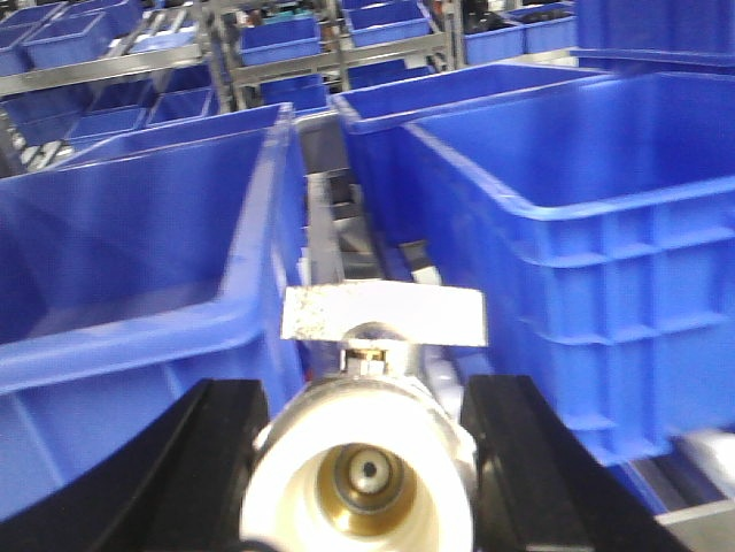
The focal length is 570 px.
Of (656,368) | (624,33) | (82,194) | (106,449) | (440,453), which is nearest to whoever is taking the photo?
(440,453)

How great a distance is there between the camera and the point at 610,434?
0.333m

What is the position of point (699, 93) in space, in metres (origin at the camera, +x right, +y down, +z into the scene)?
(0.373, -0.169, 0.616)

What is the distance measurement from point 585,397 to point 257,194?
0.237m

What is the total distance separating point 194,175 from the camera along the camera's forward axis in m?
0.667

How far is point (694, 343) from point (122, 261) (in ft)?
1.956

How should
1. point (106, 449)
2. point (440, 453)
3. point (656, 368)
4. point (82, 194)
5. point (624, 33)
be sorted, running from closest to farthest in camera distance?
point (440, 453) → point (106, 449) → point (656, 368) → point (82, 194) → point (624, 33)

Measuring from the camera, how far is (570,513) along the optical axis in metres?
0.071

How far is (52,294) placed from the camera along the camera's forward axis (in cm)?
67.8

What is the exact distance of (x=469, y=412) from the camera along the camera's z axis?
0.103 m

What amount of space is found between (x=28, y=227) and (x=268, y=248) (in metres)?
0.471

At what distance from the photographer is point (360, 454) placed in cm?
9.5

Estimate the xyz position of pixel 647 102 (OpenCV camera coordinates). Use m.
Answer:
(0.347, -0.175, 0.677)

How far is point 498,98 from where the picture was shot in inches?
26.16

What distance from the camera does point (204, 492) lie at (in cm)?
8.0

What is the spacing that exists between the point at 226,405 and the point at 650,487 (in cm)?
34.0

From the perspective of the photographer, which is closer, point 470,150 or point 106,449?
point 106,449

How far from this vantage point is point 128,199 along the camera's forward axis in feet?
2.176

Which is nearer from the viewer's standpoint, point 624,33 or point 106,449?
point 106,449

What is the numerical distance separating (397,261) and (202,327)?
0.473 metres

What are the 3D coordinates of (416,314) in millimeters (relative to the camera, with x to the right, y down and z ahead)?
(12, 12, 107)

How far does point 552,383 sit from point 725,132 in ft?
1.373

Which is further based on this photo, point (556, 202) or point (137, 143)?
point (137, 143)
